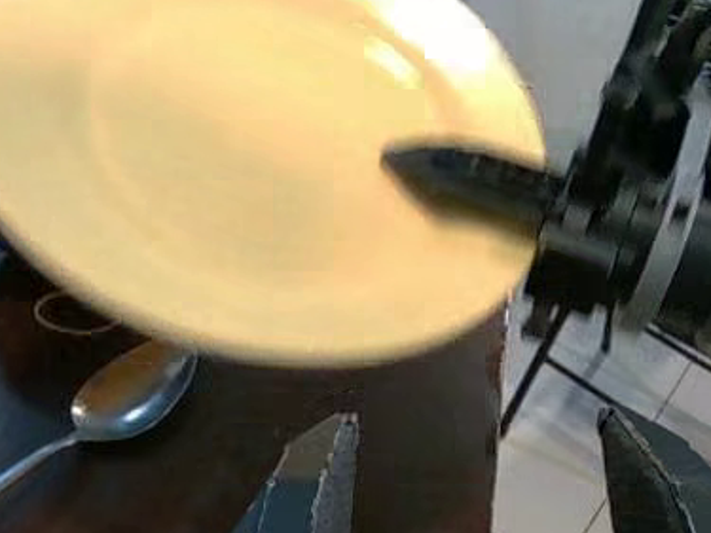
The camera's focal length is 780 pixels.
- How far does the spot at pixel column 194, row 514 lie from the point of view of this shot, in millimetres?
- Approximately 300 mm
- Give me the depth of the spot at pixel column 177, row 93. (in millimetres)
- Approximately 298 mm
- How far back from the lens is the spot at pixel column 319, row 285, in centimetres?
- Approximately 26.4 cm
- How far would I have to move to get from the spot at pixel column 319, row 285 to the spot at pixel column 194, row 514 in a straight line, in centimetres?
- Approximately 11.2 cm
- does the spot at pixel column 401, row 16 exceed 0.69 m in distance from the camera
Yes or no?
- No
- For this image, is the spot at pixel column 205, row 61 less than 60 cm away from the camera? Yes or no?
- Yes
